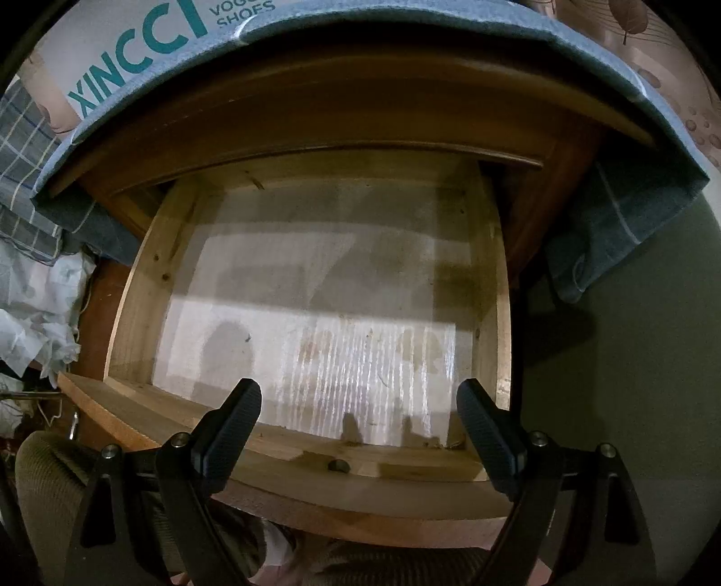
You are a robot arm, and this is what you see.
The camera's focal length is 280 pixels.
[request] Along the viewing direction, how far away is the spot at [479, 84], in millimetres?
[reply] about 84 mm
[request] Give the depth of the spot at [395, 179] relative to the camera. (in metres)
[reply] about 0.286 m
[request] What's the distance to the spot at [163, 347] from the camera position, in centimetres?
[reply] about 25.9 cm
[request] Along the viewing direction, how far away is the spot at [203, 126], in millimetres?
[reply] about 118 mm
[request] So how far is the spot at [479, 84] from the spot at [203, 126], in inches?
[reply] about 5.9 in
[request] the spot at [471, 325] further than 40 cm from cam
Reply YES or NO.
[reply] NO
